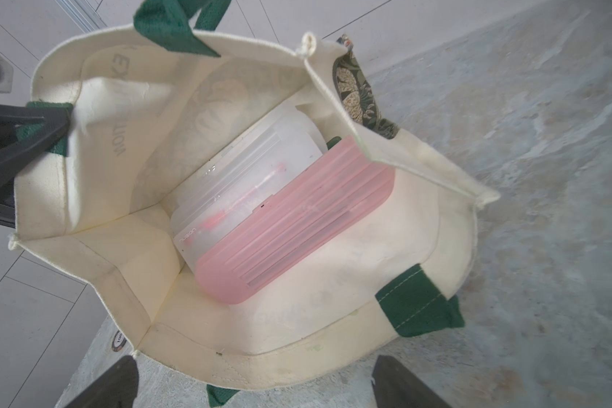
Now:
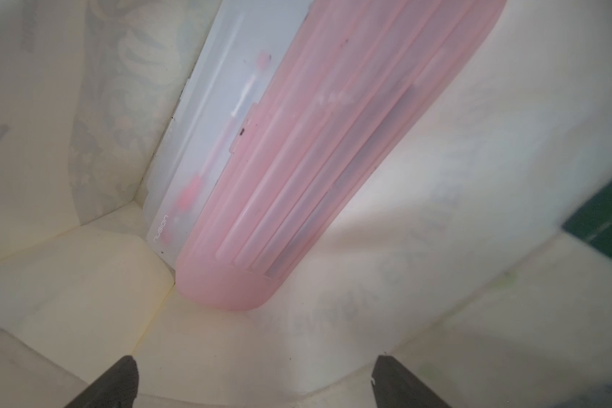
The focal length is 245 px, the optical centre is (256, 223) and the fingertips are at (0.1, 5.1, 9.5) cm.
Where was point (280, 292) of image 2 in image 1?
[253, 298]
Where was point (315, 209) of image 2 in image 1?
[290, 255]
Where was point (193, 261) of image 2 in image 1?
[211, 264]
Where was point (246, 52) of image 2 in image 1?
[273, 159]
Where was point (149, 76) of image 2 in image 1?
[206, 135]
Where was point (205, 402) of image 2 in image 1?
[204, 344]
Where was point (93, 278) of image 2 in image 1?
[145, 252]
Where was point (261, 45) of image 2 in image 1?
[282, 158]
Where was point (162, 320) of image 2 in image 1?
[180, 291]
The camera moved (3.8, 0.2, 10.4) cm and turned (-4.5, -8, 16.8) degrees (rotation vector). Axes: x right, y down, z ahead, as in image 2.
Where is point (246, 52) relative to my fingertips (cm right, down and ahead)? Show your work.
Same point in image 1: (273, 159)
Lens distortion: small
With the camera's turn undone = (273, 159) rotated by (4.5, 8, -16.8) degrees = (285, 130)
Disparity in y = 130 - 52 = 78 px
Pixels from centre = 130 - 223 = -93 px
Depth = (focal length × move down - pixels from centre × move ahead) / disparity = (245 × 0.2 - (-93) × 10.4) / 78 = (49 - (-967.2)) / 78 = 1016.2 / 78 = 13.0 cm
Right of the camera ≈ -0.5 cm
Down from the camera ≈ -8.5 cm
From the fingertips = (right, down, depth) - fingertips = (-0.5, -8.5, 13.0) - (0.1, 5.1, 9.5) = (-0.6, -13.6, 3.5) cm
Between the fingers? no
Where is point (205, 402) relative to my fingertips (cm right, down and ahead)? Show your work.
Same point in image 1: (204, 344)
Lens distortion: small
With the camera's turn undone = (204, 344) rotated by (4.5, 8, -16.8) degrees = (272, 325)
Disparity in y = 325 - 402 = -77 px
Pixels from centre = 325 - 223 = 102 px
Depth = (focal length × move down - pixels from centre × move ahead) / disparity = (245 × 0.2 - 102 × 10.4) / (-77) = (49 - 1060.8) / (-77) = -1011.8 / (-77) = 13.1 cm
Right of the camera ≈ -2.7 cm
Down from the camera ≈ 8.9 cm
From the fingertips = (right, down, depth) - fingertips = (-2.7, 8.9, 13.1) - (0.1, 5.1, 9.5) = (-2.8, 3.8, 3.6) cm
Between the fingers? no
